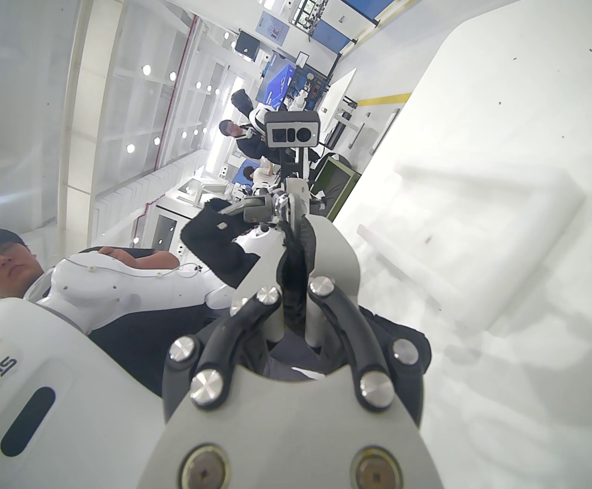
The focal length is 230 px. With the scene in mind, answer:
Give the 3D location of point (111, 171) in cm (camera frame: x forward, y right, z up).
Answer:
(395.7, -343.5, 135.1)

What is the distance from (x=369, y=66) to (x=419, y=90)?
3753 mm

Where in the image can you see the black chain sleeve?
[212,239]

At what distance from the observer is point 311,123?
9.91 inches

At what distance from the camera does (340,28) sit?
4.002 metres

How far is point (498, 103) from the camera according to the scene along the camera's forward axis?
0.964 ft

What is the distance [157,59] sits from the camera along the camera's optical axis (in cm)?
383.0

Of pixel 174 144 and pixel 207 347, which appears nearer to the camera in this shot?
pixel 207 347

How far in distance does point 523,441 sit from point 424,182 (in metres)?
0.330

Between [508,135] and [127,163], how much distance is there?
18.524 ft

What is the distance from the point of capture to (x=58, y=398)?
22.5 centimetres

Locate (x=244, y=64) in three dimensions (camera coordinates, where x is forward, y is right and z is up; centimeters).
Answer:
(511.7, -124.9, 433.8)

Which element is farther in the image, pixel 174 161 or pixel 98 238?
pixel 174 161

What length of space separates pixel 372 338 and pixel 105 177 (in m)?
5.337

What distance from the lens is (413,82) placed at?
1.970m

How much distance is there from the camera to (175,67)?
4.436 meters

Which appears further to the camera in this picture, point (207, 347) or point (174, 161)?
point (174, 161)

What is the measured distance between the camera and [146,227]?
544.8 cm
